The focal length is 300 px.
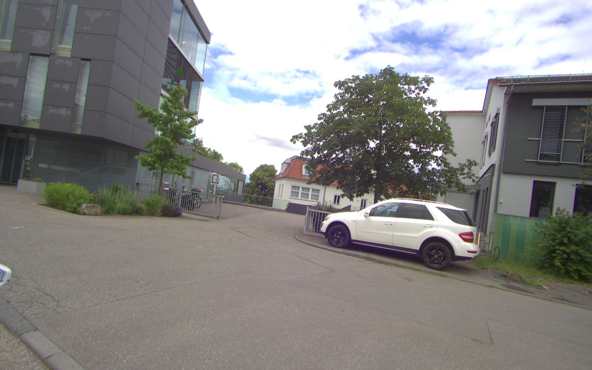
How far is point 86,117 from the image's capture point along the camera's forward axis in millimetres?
13202

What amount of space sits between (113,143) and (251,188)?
57212 mm

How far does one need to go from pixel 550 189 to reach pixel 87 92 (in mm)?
22493

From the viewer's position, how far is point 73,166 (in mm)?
16570

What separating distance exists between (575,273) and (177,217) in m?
13.9

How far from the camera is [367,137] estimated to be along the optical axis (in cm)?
1406

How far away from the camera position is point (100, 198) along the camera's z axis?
11511mm

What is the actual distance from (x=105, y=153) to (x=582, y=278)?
69.1ft

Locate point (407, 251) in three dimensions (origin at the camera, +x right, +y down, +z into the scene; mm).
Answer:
(3104, 1577, 8586)

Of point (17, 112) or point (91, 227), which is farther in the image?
point (17, 112)

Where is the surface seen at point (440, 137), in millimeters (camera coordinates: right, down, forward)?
(5039, -1897, 10740)

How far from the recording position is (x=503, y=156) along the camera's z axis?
14.3 m

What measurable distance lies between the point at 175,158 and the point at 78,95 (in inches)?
207

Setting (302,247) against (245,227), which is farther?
(245,227)

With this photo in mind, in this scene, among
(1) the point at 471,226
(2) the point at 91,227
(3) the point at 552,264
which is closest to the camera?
(2) the point at 91,227

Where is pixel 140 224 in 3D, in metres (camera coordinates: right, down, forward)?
(-4.80, 0.91, 9.30)

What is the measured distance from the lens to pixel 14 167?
54.7 ft

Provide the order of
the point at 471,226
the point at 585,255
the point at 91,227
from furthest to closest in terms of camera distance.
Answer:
the point at 585,255 → the point at 471,226 → the point at 91,227

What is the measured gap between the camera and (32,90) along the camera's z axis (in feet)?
44.8

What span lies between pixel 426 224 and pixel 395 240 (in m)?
0.95

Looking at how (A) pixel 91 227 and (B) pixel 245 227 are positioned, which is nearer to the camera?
(A) pixel 91 227

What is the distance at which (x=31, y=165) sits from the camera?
18186 mm

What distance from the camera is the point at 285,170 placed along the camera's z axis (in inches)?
1681
